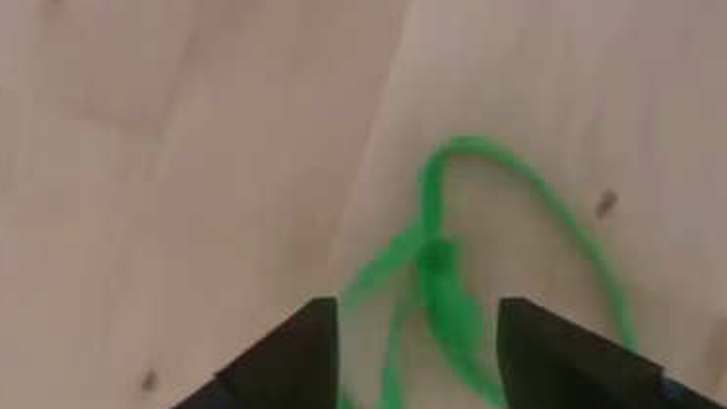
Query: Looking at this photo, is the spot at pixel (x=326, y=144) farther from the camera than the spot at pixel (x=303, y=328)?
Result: Yes
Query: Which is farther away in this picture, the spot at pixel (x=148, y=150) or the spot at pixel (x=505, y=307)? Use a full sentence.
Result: Between the spot at pixel (x=148, y=150) and the spot at pixel (x=505, y=307), the one lying at greater depth is the spot at pixel (x=148, y=150).
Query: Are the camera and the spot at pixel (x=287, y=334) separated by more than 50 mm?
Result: Yes
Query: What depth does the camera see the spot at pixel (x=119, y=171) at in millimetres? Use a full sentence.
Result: The spot at pixel (x=119, y=171) appears at a camera distance of 149 mm.
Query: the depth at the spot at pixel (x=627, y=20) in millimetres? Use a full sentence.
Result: The estimated depth of the spot at pixel (x=627, y=20) from the camera is 135 mm.
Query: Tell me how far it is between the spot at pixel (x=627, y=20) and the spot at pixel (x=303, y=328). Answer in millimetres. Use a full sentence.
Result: A string stretched from the spot at pixel (x=627, y=20) to the spot at pixel (x=303, y=328) would measure 98 mm.
